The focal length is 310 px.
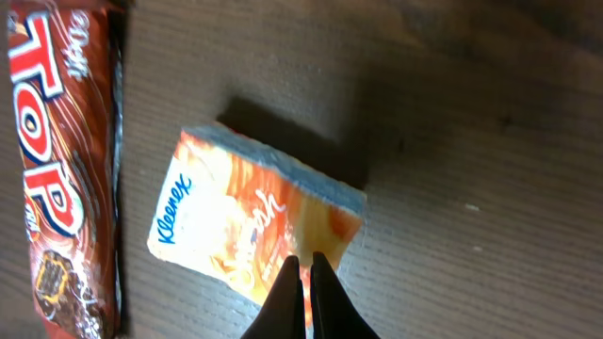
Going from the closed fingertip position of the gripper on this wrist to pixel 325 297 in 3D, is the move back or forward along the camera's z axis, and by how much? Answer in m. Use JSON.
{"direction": "back", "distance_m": 0.028}

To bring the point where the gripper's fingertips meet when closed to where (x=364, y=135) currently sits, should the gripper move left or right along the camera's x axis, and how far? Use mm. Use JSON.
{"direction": "right", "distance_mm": 27}

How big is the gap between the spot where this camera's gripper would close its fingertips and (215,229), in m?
0.035

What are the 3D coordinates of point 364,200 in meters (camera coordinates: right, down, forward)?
(0.025, 0.012, 0.119)

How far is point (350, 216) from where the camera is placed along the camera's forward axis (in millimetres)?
100

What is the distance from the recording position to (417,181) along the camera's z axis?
4.85 inches

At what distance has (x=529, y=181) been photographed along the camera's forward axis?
4.58 inches

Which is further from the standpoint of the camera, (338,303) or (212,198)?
(212,198)

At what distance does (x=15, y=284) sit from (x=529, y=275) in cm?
26.1

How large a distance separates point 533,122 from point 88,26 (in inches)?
6.80

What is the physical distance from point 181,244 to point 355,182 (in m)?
0.073

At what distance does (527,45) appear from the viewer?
0.108m

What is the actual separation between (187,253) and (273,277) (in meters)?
0.034

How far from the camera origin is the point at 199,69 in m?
0.130

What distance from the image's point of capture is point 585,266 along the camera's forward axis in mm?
119

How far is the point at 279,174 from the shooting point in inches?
4.00

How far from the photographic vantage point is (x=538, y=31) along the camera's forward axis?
4.20 inches

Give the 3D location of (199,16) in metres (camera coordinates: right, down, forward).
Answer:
(-0.041, -0.063, 0.126)

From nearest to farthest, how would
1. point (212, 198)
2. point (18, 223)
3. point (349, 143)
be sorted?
1. point (212, 198)
2. point (349, 143)
3. point (18, 223)

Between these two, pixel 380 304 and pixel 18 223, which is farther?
pixel 18 223

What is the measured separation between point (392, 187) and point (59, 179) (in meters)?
0.140

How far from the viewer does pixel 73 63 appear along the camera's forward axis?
0.387 feet

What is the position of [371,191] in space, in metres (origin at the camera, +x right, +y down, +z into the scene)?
(0.030, 0.010, 0.127)

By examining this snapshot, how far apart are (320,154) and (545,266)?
0.330 feet

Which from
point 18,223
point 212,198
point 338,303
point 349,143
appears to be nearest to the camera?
point 338,303

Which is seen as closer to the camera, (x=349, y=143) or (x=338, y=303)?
(x=338, y=303)

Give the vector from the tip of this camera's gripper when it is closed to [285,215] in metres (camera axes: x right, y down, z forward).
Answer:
(-0.004, -0.019, 0.007)
